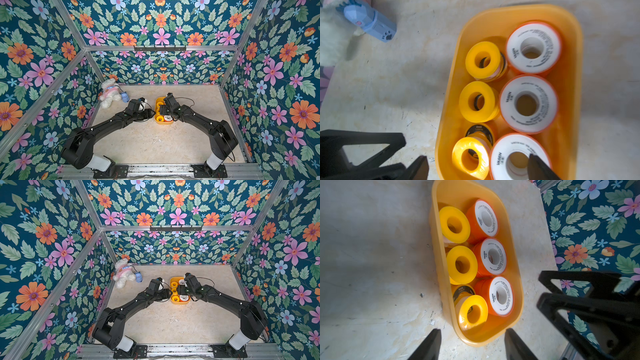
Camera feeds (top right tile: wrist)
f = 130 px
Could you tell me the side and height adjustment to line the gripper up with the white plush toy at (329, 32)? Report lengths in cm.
left: 31.1 and up: 5.8
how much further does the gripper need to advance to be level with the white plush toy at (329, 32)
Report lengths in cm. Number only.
23.9
